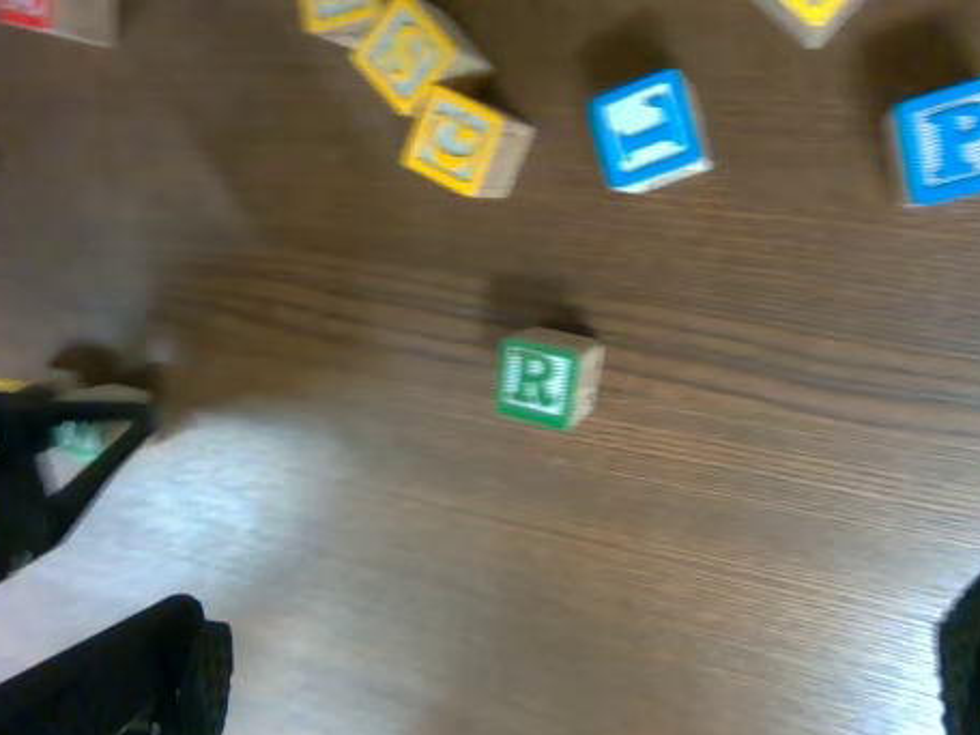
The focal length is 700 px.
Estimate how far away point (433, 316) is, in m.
0.300
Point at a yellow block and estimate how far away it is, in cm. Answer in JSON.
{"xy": [456, 132], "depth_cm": 24.6}
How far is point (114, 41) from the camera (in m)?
0.321
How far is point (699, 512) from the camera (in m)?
0.281
